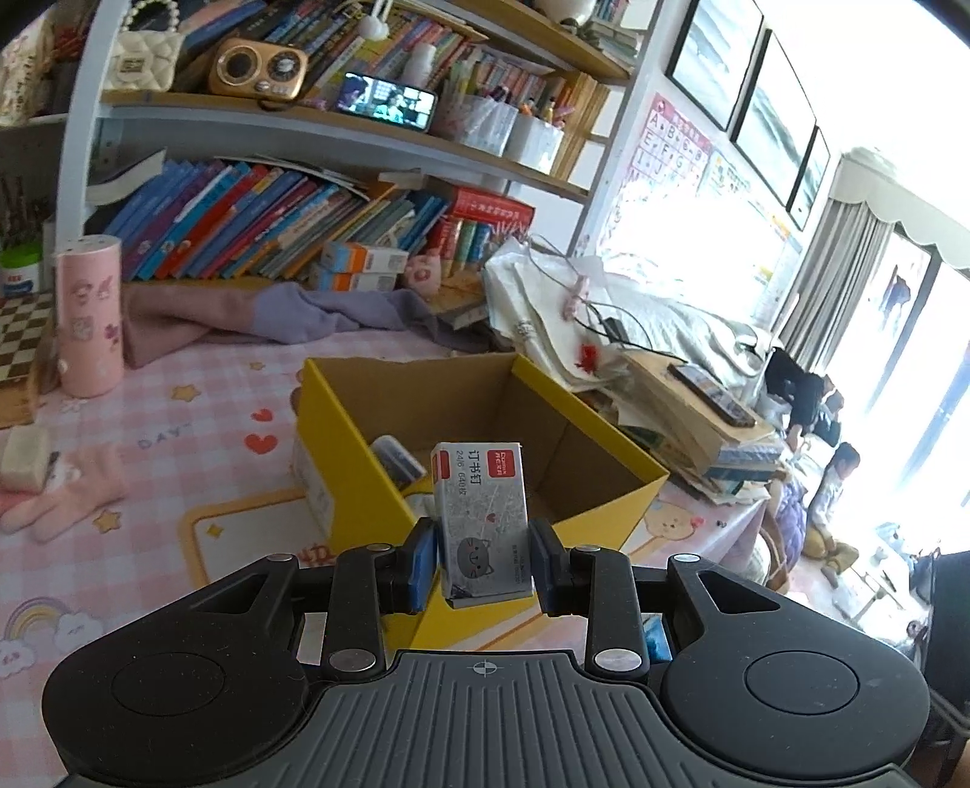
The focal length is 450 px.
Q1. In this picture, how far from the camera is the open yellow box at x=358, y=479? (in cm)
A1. 27.2 cm

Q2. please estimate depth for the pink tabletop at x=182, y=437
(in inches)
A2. 14.3 in

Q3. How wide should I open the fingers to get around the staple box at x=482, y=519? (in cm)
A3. 2.7 cm

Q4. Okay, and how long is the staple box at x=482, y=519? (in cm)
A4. 5.0 cm

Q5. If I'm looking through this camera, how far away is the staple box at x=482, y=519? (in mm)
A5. 136 mm

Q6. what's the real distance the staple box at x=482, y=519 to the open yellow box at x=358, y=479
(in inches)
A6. 6.2 in

